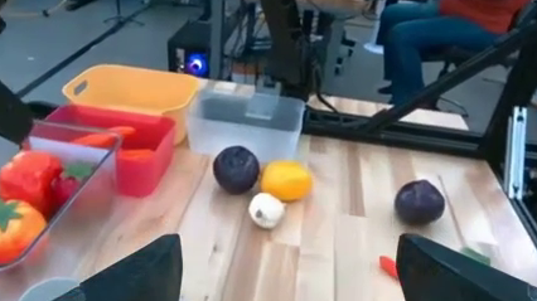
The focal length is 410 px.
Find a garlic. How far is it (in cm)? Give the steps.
Pixel: (266, 207)
Edge pixels: (250, 203), (280, 218)
Size in pixels = √((280 - 250)² + (218 - 203)²) = 34 px
Real size ≈ 4.4 cm
Depth = focal length × real size / size in pixels = 410 × 4.4 / 34 = 53.1 cm
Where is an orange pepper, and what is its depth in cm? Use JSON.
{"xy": [98, 140], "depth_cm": 52.1}
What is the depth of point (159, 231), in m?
0.52
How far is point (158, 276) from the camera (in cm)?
8.6
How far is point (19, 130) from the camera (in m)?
0.23
